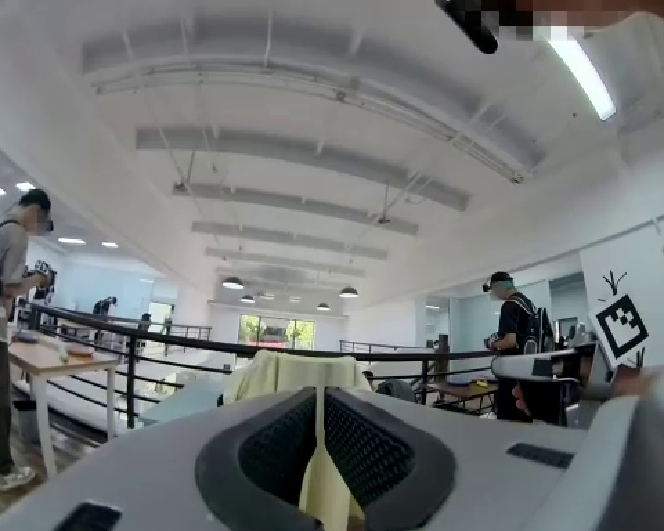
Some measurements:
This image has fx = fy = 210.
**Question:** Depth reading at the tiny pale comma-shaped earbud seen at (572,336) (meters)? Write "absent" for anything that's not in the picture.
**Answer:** absent

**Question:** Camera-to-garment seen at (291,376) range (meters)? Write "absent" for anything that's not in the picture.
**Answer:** 0.5 m

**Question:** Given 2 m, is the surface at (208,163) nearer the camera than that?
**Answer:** no

